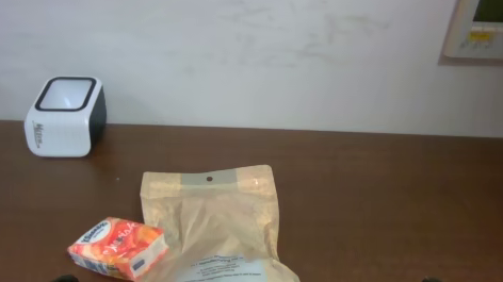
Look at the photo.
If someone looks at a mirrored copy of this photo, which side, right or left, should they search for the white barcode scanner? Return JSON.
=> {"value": "right"}
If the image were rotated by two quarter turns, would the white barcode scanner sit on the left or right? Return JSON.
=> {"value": "right"}
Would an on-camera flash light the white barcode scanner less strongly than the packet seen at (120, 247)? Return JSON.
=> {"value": "yes"}
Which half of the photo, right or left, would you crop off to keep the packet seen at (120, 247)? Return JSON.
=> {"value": "right"}
